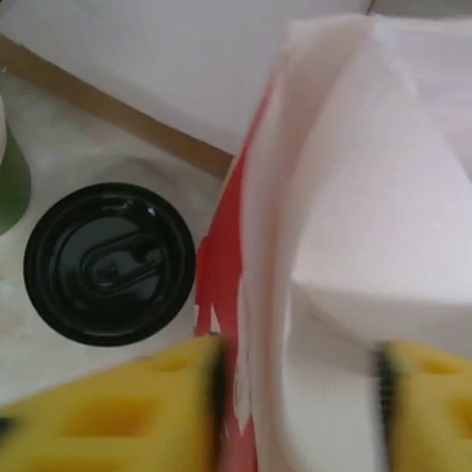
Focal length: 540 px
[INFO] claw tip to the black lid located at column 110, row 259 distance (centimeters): 24.4
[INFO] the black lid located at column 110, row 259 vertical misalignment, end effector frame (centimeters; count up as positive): -11.1
